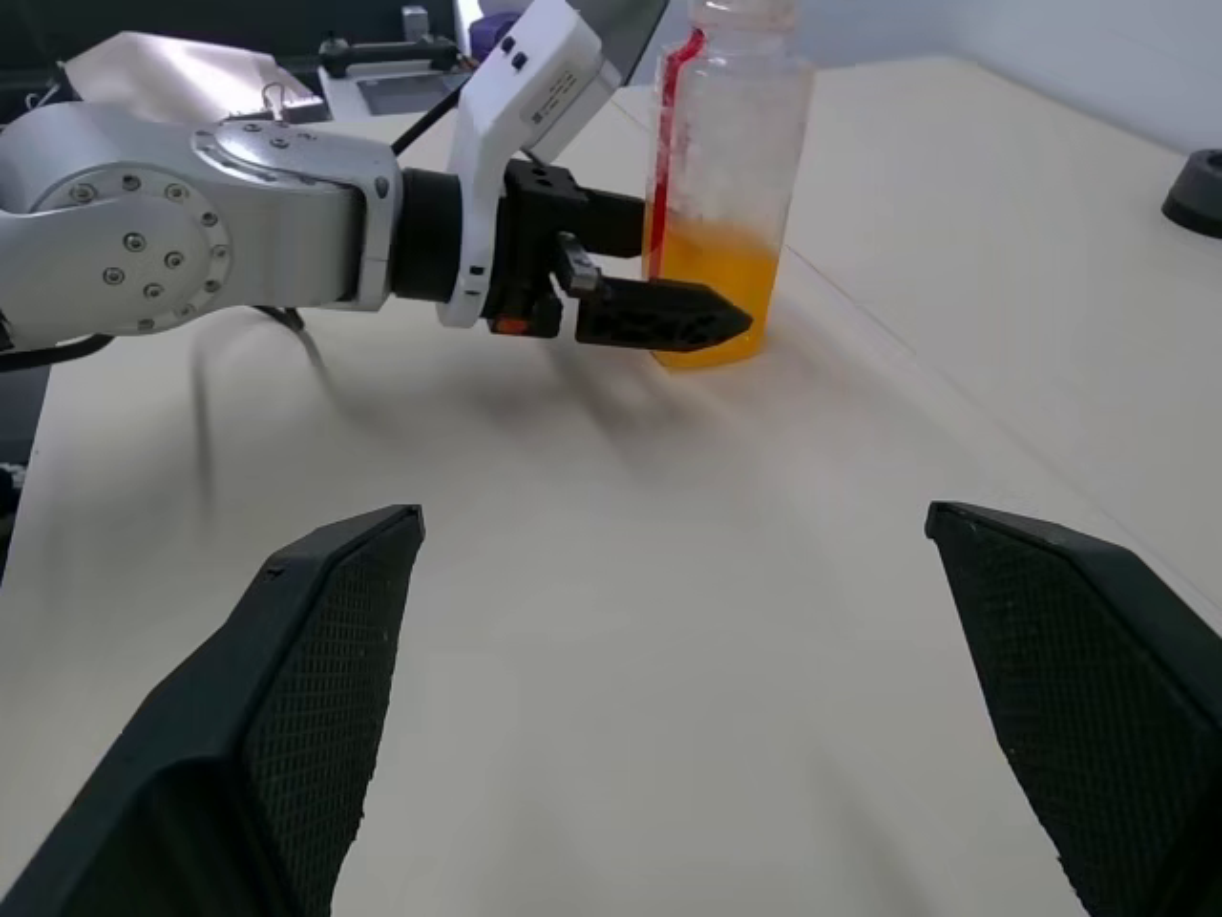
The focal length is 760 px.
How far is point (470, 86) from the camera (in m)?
0.27
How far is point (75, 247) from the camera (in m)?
0.22
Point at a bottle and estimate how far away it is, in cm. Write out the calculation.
Location: (720, 184)
Edges: (653, 177), (793, 191)
Size in the image = √((793 - 653)² + (191 - 177)²) = 141 px
Real size ≈ 5.9 cm
Distance from the camera = focal length × real size / size in the image = 760 × 5.9 / 141 = 31.8 cm
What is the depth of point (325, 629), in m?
0.07
